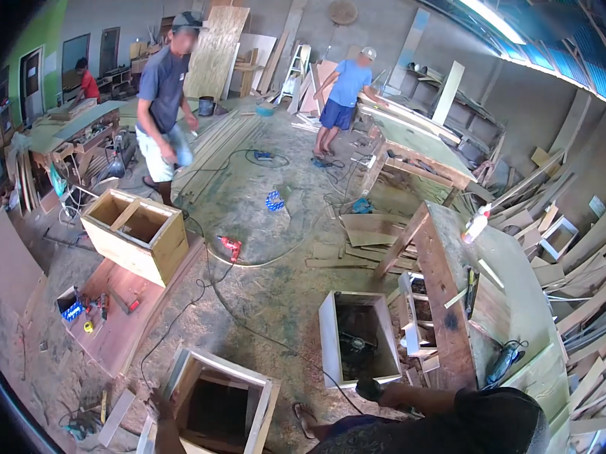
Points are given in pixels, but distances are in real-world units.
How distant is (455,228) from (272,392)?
51.37 inches

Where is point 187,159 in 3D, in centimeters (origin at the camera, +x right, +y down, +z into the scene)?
(-89.1, -51.2, 156.4)

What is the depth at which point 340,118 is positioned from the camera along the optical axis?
2.76m

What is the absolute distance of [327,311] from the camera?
131.9 centimetres

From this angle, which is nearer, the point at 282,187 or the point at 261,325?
the point at 261,325

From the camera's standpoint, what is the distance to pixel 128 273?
125.2 centimetres

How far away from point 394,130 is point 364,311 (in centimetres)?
177.1

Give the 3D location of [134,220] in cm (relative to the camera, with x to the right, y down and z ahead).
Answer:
(-138.6, -5.8, 153.4)

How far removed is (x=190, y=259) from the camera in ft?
5.02

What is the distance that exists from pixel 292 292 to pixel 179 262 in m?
0.81

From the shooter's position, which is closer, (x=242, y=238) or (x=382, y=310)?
(x=382, y=310)

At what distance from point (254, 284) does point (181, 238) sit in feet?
1.97

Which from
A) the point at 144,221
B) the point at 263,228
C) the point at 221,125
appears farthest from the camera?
the point at 221,125

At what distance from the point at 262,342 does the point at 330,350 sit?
1.388 feet

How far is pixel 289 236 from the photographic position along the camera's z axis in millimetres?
1946

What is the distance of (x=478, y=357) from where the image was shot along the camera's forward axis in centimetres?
62.1

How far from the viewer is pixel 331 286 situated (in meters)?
1.70

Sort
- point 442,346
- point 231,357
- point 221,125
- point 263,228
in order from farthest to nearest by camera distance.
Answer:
1. point 221,125
2. point 263,228
3. point 231,357
4. point 442,346

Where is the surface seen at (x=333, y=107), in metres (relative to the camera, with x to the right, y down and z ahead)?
(0.369, -1.542, 2.684)

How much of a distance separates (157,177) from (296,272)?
4.132 feet

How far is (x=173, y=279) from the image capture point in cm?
134.8

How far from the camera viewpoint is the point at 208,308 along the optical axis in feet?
4.47

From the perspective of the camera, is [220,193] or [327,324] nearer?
[327,324]
